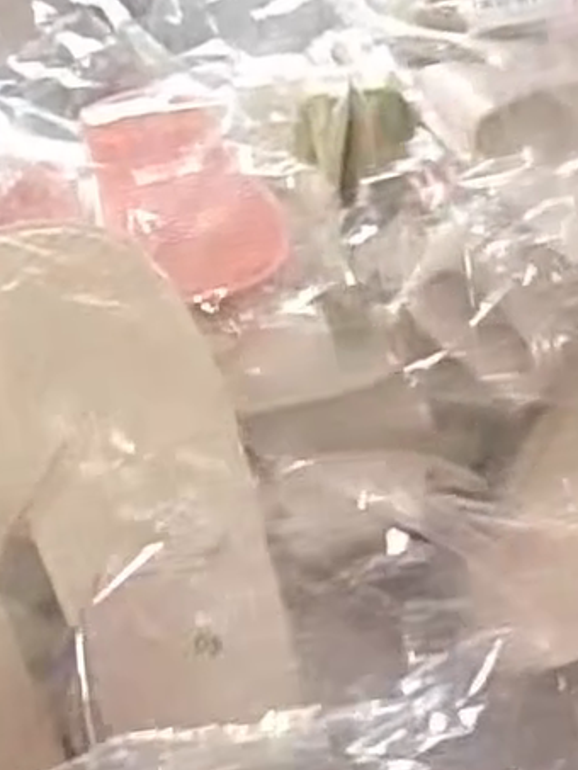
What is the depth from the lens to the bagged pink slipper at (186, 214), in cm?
70.6
